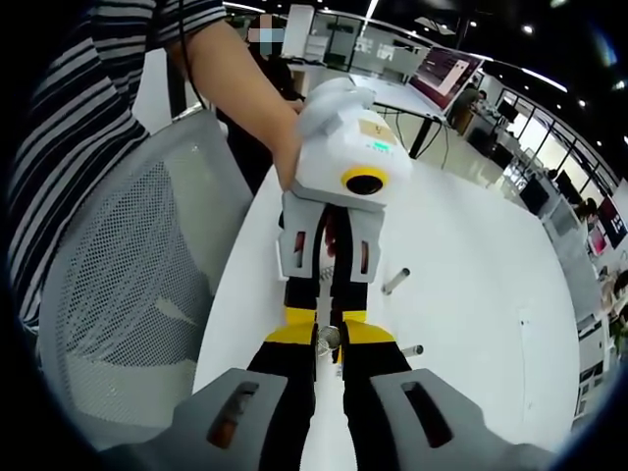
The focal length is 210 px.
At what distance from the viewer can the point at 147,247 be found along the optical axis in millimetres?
166

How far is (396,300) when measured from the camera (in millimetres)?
268

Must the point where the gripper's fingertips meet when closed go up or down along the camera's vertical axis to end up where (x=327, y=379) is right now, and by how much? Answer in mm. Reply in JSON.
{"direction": "down", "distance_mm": 103}

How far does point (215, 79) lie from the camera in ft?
0.509

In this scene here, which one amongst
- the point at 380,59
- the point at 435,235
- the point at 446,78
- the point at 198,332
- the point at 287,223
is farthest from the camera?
the point at 380,59

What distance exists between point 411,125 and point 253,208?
3.506 m

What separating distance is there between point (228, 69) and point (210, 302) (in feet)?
0.972

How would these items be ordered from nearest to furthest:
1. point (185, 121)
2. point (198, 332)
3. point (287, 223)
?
point (287, 223) → point (185, 121) → point (198, 332)

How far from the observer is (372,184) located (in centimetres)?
11.8

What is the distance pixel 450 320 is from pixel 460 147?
432.2 cm

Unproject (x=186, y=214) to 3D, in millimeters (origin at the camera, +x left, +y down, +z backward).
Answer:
(170, -22, -220)

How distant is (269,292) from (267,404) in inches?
8.38

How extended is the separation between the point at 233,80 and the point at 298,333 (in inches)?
9.06

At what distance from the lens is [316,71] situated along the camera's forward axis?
5.351 feet

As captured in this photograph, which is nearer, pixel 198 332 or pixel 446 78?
pixel 198 332

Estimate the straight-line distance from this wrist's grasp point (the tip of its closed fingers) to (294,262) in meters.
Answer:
0.051

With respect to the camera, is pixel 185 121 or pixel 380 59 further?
pixel 380 59

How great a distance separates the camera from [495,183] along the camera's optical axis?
2664 mm

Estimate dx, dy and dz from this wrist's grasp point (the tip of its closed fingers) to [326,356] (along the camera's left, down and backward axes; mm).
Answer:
(0, 81, -82)

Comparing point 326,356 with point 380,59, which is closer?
point 326,356

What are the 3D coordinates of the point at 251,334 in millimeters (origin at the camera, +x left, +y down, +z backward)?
(82, 117, -209)

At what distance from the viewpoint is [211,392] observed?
4.3cm

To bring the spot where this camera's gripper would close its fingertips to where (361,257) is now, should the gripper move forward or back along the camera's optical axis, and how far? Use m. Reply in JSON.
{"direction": "forward", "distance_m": 0.033}

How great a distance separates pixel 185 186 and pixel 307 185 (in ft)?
0.599

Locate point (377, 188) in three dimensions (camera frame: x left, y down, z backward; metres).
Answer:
(-0.033, -0.026, -0.123)

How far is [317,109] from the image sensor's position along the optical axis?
10.6cm

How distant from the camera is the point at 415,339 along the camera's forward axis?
235 millimetres
